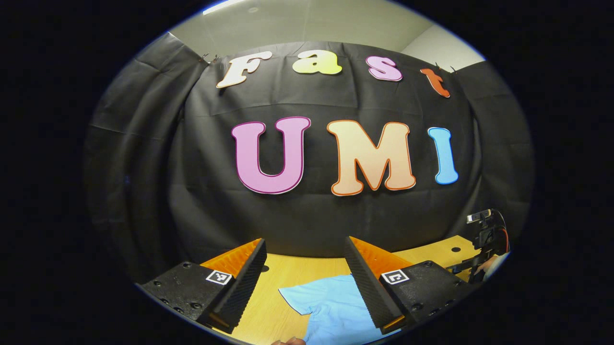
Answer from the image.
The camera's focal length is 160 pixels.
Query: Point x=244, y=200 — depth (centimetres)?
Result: 53.6 cm.
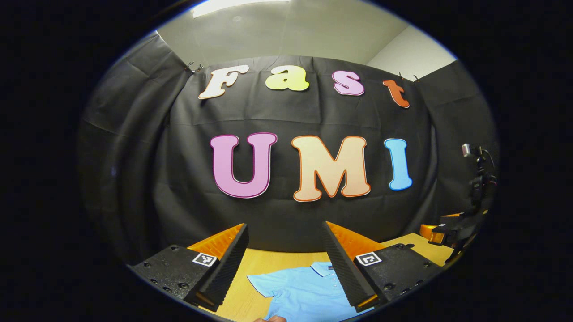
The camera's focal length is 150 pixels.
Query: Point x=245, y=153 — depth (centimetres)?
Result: 57.6 cm.
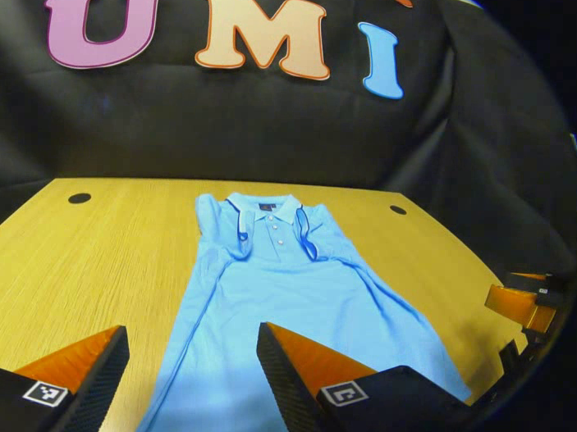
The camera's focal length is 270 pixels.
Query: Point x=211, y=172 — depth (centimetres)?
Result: 62.8 cm.
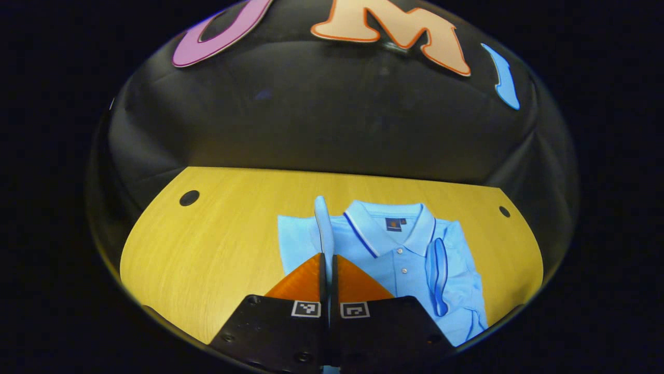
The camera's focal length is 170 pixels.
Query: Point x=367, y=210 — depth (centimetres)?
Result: 26.6 cm.
